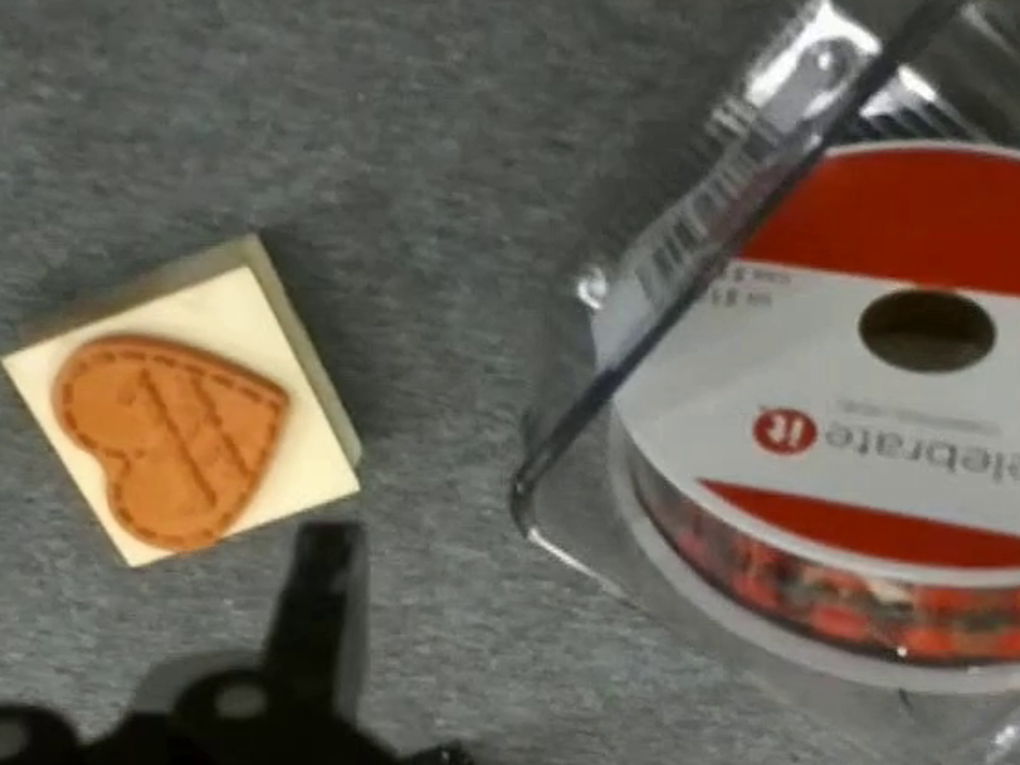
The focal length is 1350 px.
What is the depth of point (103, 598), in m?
0.300
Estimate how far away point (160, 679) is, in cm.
31.2
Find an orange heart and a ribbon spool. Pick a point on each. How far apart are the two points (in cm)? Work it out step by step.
Orange heart: at (166, 408), depth ~ 24.9 cm
Ribbon spool: at (965, 386), depth ~ 18.5 cm
Difference in the image plane ~ 12.6 cm
Depth difference = 24.9 - 18.5 = 6.4 cm
Total distance = sqrt(difference in the image plane**2 + depth difference**2) = sqrt(12.6**2 + 6.4**2) = 14.1 cm
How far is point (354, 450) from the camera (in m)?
0.274
